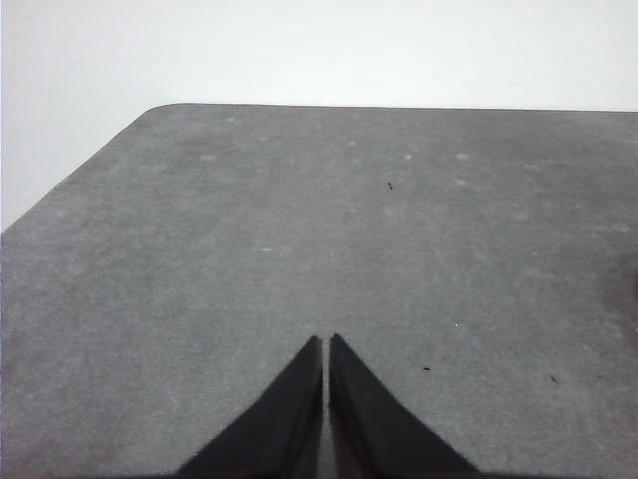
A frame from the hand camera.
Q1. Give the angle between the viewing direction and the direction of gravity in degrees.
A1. 57

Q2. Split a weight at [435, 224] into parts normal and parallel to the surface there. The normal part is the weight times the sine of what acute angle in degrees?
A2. 90

